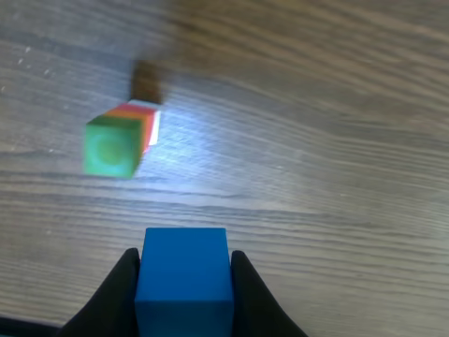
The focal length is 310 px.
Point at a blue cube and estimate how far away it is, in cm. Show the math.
Position in the image: (183, 300)
Edges: (137, 282), (231, 282)
Span in the image = 231 - 137 = 94 px
Physical span ~ 2.4 cm
Depth = focal length * physical span / span in the image = 310 * 2.4 / 94 = 7.9 cm
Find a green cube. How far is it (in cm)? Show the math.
Position in the image: (112, 134)
Edges: (85, 144), (142, 149)
Span in the image = sqrt((142 - 85)**2 + (149 - 144)**2) = 57 px
Physical span ~ 2.9 cm
Depth = focal length * physical span / span in the image = 310 * 2.9 / 57 = 15.8 cm
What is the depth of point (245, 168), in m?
0.27
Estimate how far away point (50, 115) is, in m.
0.25
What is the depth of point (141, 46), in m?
0.23
